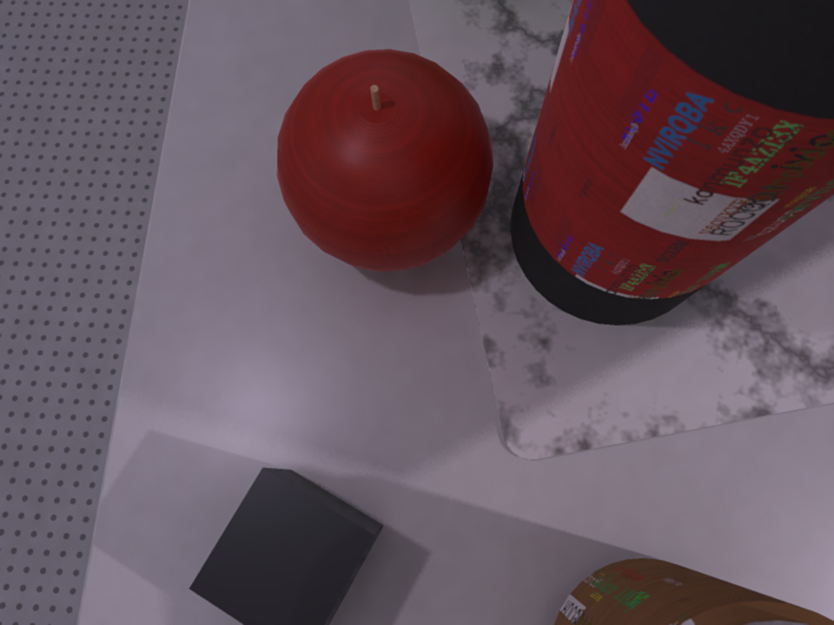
**Depth ordering question: pixel (548, 295) in front of pixel (380, 128) relative to the camera?
(1) No (2) Yes**
1

**Depth ordering question: the cube at (287, 553) in front of pixel (30, 225) relative to the camera?
(1) Yes (2) No**
1

**Depth ordering question: pixel (532, 259) in front of pixel (213, 131) relative to the camera?
(1) No (2) Yes**
2

**how far away is pixel (412, 194) from the camera in this shot
(1) 8.0 cm (2) 20.7 cm (3) 12.9 cm**
2

**Depth to pixel (610, 267), please.
(1) 82.0 cm (2) 20.6 cm (3) 41.1 cm**
2

